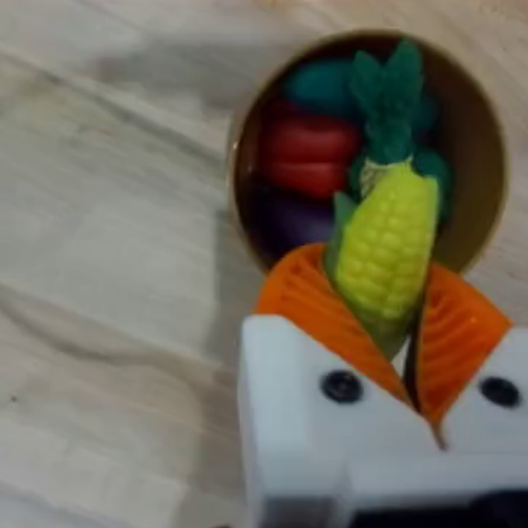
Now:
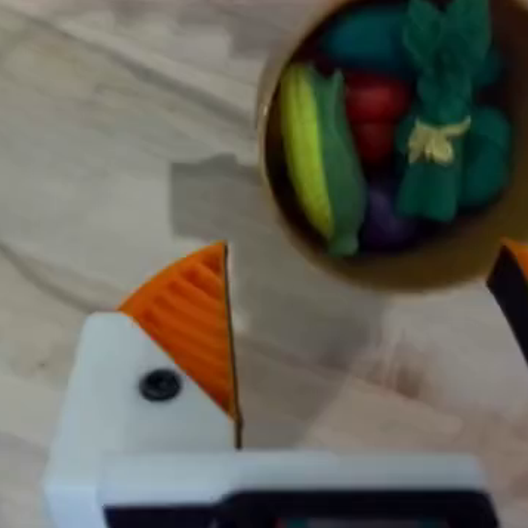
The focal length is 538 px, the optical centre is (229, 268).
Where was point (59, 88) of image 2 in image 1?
[45, 129]
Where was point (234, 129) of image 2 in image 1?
[206, 168]
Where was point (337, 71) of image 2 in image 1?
[297, 114]
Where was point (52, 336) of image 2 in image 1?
[27, 364]
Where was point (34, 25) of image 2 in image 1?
[24, 74]
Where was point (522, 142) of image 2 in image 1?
[459, 181]
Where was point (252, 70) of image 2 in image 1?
[222, 117]
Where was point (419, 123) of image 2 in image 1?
[368, 161]
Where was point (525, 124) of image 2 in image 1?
[460, 165]
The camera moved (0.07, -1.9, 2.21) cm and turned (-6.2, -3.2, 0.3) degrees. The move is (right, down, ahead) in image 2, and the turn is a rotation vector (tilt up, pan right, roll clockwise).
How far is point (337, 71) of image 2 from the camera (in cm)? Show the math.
In image 1: (297, 114)
Lens distortion: small
With the camera's turn undone = (297, 114) rotated by (6.2, 3.2, -0.3) degrees = (330, 47)
Parallax in y = 47 - 71 = -24 px
Pixels from centre = 47 - 268 = -221 px
Depth = (focal length · move down - pixels from centre · move ahead) / parallax = (538 · (-1.9) - (-221) · 2.21) / (-24) = (-1022.2 - (-488.41)) / (-24) = -533.79 / (-24) = 22.2 cm
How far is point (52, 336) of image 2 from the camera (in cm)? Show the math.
In image 1: (27, 364)
Lens distortion: small
With the camera's turn undone = (27, 364) rotated by (6.2, 3.2, -0.3) degrees = (63, 305)
Parallax in y = 305 - 336 = -31 px
Pixels from centre = 305 - 268 = 37 px
Depth = (focal length · move down - pixels from centre · move ahead) / parallax = (538 · (-1.9) - 37 · 2.21) / (-31) = (-1022.2 - 81.77) / (-31) = -1103.97 / (-31) = 35.6 cm
